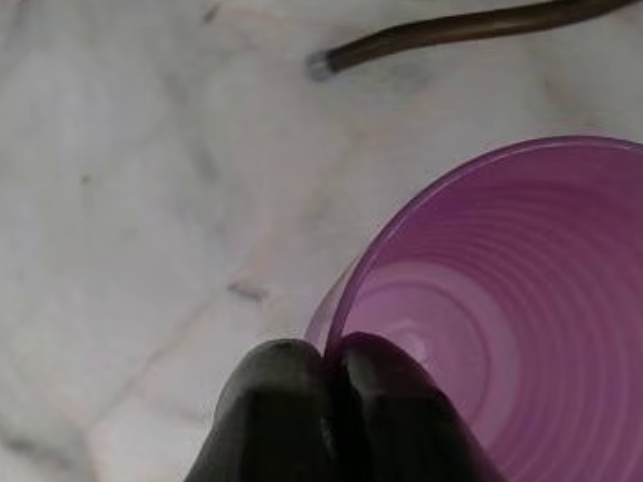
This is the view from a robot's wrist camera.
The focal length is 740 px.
The Euclidean distance from the translucent ribbed purple plastic cup at <587, 386> to pixel <397, 173> measures 569 millimeters.
Of the translucent ribbed purple plastic cup at <587, 386> and pixel <33, 457>, the one in front from the camera's view is the translucent ribbed purple plastic cup at <587, 386>.
Pixel <37, 116> has a depth from the camera of 756 millimeters.
Relative to the camera, pixel <57, 426> sits at a depth of 671 millimeters.
